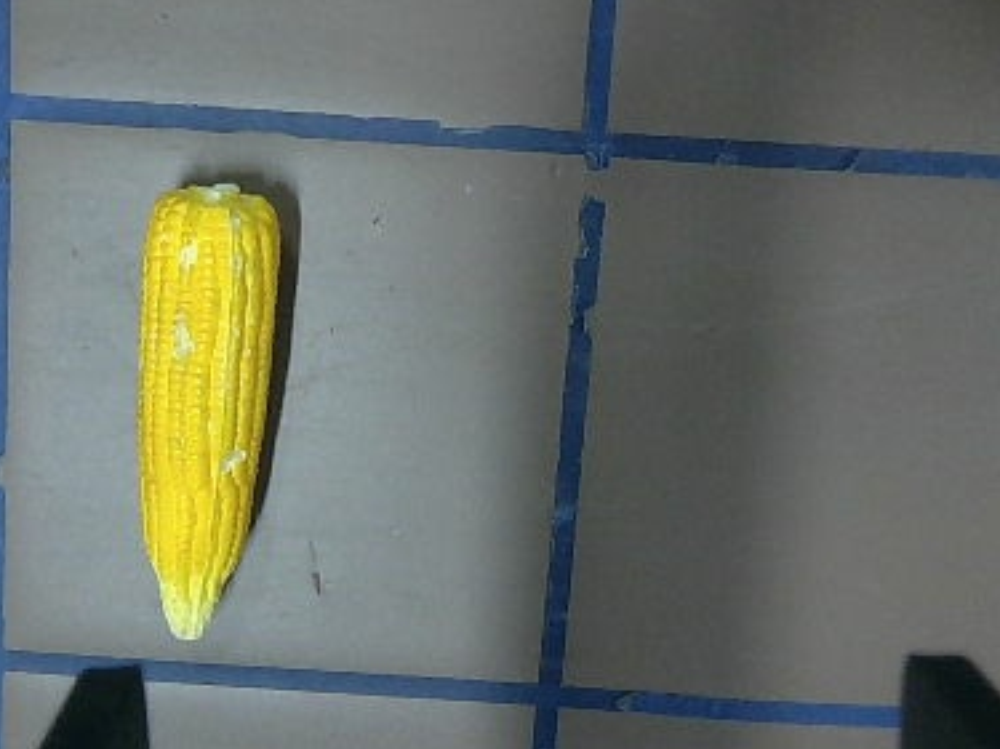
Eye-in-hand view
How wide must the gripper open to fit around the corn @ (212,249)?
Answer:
4.7 cm
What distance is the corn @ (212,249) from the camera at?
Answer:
43.8 cm
